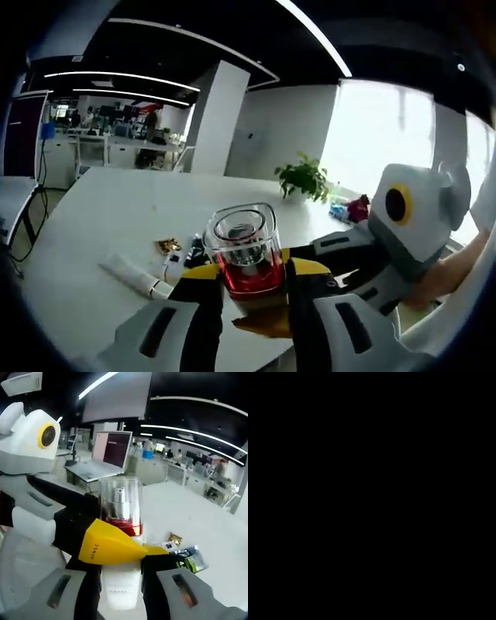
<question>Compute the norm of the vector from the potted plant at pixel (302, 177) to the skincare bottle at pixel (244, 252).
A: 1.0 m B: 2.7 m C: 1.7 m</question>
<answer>A</answer>
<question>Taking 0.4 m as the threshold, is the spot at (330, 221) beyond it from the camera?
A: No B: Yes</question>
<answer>B</answer>
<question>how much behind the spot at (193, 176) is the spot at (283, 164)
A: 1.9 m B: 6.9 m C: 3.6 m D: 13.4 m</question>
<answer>A</answer>
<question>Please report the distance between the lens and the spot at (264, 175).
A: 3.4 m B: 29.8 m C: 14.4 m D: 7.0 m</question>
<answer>A</answer>
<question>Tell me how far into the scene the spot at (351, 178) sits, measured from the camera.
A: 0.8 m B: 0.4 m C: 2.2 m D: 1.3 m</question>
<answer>C</answer>
